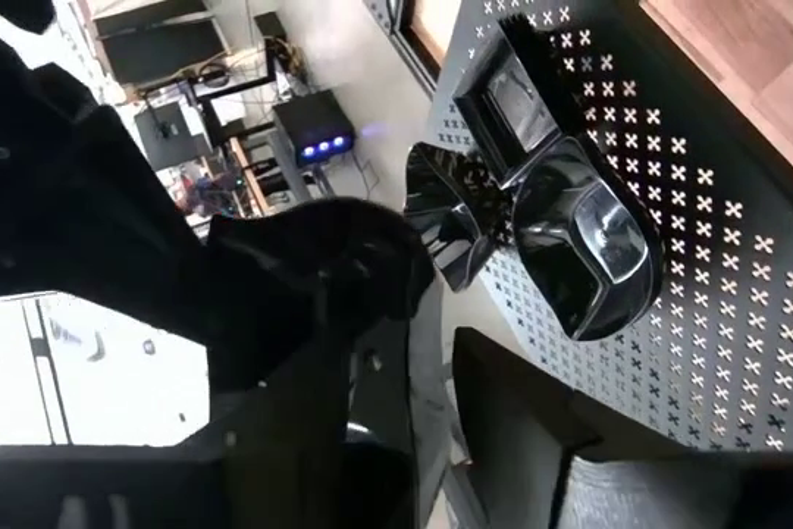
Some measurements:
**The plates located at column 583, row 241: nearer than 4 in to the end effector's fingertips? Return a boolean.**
False

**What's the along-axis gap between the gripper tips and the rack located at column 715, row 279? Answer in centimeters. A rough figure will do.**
About 8 cm

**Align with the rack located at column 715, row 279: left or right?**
Right

